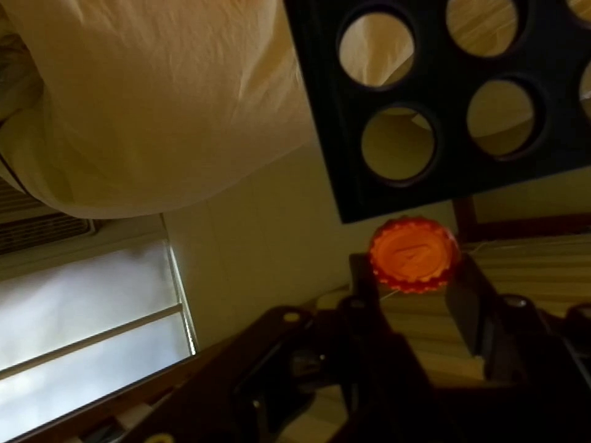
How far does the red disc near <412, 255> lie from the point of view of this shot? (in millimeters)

Depth: 155 millimeters.

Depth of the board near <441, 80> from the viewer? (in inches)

Maybe 5.5 inches.

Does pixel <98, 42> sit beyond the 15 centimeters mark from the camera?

Yes

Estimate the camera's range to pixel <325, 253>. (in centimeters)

I'd estimate 161.6 centimeters.

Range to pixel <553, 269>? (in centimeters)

Looks like 127.8 centimeters.

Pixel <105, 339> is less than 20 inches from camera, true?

No

